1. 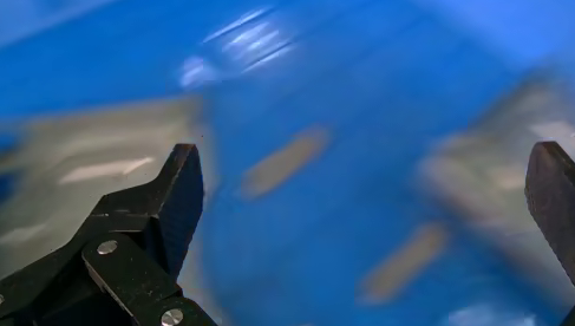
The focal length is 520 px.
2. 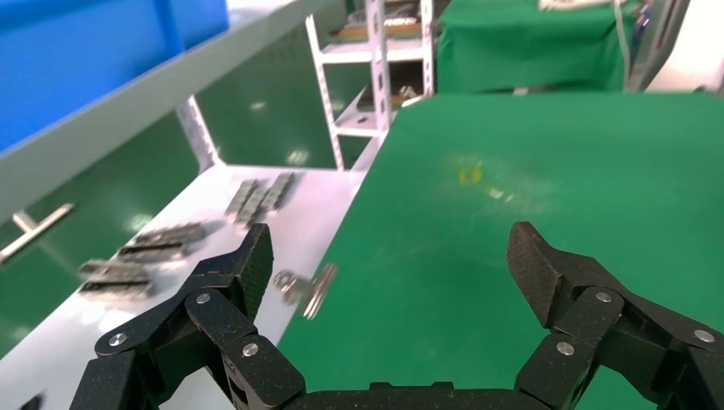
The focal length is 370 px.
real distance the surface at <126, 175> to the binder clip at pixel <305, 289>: 268.2 centimetres.
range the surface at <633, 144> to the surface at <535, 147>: 14.1 centimetres.
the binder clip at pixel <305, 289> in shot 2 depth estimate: 43.4 centimetres.
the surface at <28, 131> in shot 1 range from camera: 28.0 centimetres.
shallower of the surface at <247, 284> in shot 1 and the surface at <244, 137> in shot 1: The surface at <247, 284> in shot 1.
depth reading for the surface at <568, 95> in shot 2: 71.0 centimetres.
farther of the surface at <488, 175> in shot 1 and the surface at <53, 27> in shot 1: The surface at <53, 27> in shot 1.
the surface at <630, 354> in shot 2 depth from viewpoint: 9.9 centimetres.
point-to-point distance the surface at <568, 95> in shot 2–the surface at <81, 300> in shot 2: 93.5 centimetres.
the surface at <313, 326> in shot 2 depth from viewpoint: 39.5 centimetres.
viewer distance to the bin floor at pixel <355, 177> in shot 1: 26.0 centimetres.
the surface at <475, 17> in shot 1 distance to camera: 30.8 centimetres.
